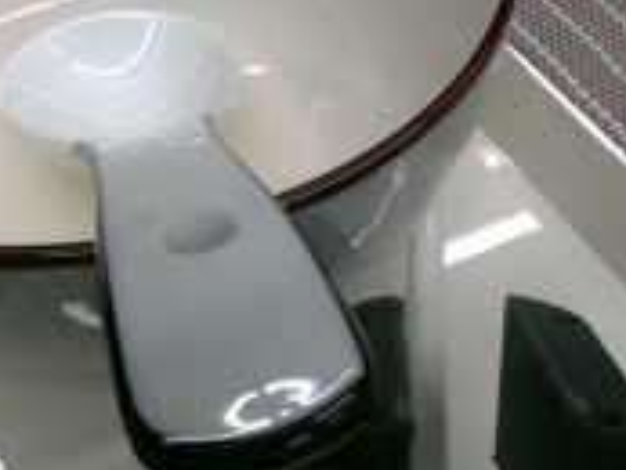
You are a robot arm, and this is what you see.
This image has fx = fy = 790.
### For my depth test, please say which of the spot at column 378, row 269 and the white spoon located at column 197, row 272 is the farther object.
The spot at column 378, row 269, I'd say.

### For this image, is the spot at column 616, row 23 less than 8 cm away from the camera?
no

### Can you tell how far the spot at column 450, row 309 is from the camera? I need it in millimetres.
147 mm from the camera.

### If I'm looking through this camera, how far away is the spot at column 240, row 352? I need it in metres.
I'd estimate 0.055 m.

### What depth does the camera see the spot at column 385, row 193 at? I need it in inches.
It's 3.5 in away.

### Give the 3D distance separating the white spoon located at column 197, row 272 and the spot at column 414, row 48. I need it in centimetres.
They're about 8.3 cm apart.

